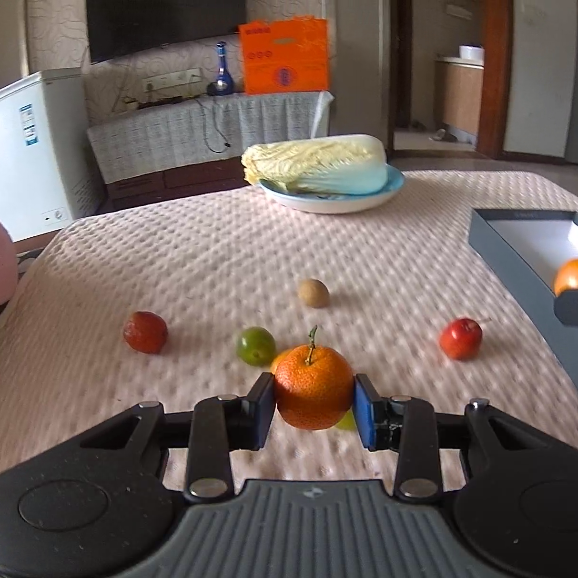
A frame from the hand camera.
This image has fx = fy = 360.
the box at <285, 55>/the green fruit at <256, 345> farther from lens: box
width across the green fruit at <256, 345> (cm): 2.7
